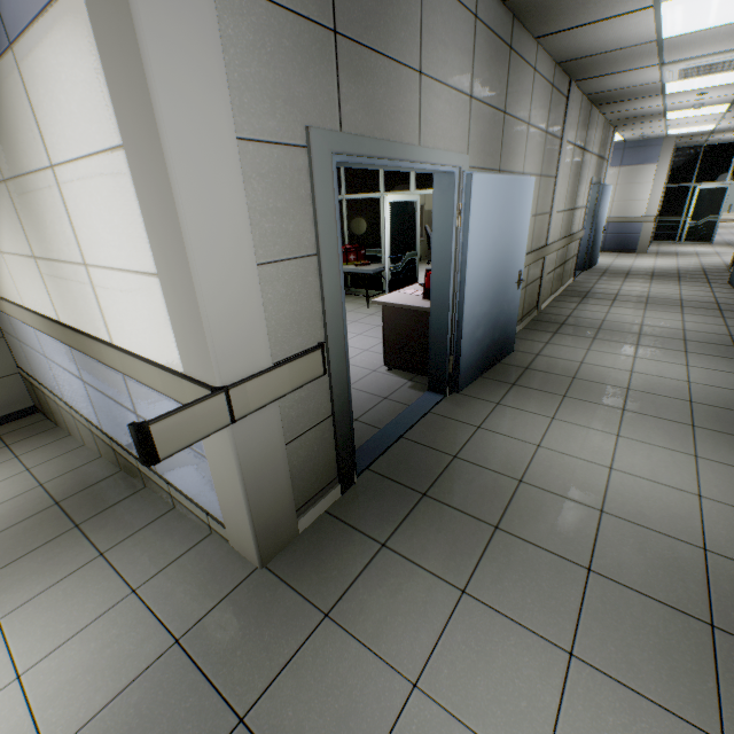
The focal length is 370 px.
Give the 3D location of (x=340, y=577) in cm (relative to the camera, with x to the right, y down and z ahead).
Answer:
(-15, 115, 200)

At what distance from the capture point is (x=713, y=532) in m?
2.16

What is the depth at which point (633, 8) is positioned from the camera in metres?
3.14

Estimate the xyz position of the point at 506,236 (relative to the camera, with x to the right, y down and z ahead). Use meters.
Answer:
(1.43, -1.33, 3.76)

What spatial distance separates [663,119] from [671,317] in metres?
5.44

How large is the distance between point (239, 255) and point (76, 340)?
186 cm

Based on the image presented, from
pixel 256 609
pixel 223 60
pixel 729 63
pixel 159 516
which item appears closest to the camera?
pixel 223 60

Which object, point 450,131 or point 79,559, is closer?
point 79,559

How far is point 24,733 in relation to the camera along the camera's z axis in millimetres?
1467

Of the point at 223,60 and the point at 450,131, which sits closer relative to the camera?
the point at 223,60

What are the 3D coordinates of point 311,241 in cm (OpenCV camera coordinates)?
(-28, -64, 188)

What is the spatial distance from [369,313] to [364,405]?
3402 millimetres

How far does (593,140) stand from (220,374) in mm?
8851

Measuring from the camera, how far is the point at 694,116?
7.91 m

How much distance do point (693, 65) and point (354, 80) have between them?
5299 millimetres

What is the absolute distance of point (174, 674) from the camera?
5.29 feet

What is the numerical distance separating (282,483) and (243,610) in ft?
2.08

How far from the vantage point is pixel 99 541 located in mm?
2459

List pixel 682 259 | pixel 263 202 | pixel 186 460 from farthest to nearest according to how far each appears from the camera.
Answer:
pixel 682 259 → pixel 186 460 → pixel 263 202

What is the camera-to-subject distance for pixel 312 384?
2117mm

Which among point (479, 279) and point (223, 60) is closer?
point (223, 60)

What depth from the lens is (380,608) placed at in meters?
1.84

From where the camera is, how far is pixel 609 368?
4.24m
